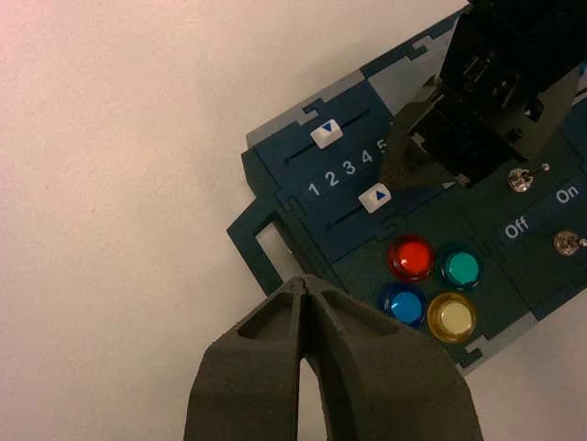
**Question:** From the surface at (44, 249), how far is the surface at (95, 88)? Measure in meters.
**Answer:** About 0.138 m.

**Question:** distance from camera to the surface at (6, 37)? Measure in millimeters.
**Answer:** I'd estimate 329 mm.

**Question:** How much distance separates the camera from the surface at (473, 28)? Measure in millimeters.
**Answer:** 178 mm, roughly.

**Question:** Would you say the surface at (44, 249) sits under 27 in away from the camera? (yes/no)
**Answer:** Yes.

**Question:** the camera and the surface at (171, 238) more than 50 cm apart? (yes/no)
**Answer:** No.

